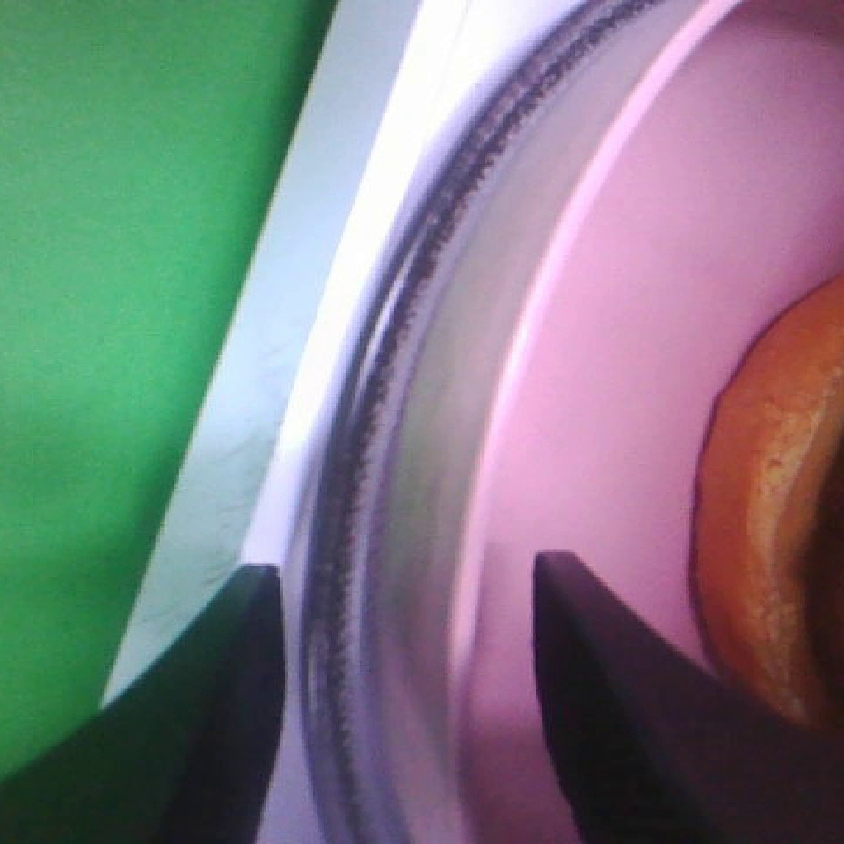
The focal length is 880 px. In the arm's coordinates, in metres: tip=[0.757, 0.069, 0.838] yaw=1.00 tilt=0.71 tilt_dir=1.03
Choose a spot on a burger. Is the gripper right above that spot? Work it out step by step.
Burger: at (795, 530)
Spot straight below the gripper: (365, 594)
Error right in the picture ≈ 0.098 m
Error up in the picture ≈ -0.016 m (measured parallel to the ground, though from here the point appears above the landing spot)
Picture right, in the arm's axes = (cos(yaw), sin(yaw)) = (cos(1.00), sin(1.00)) = (0.540, 0.841)
Picture up, in the arm's axes = (-sin(yaw), cos(yaw)) = (-0.841, 0.540)
Move = error right · picture right + error up · picture up = 0.098 · (0.540, 0.841) + (-0.016) · (-0.841, 0.540) = (0.066, 0.074) m
Target = tip + move = (0.757, 0.069) + (0.066, 0.074) = (0.823, 0.143) m
Length of the move = √(0.066² + 0.074²) = 0.099 m
Lined up (within 0.02 m)? 0.099 ≥ 0.02, so no
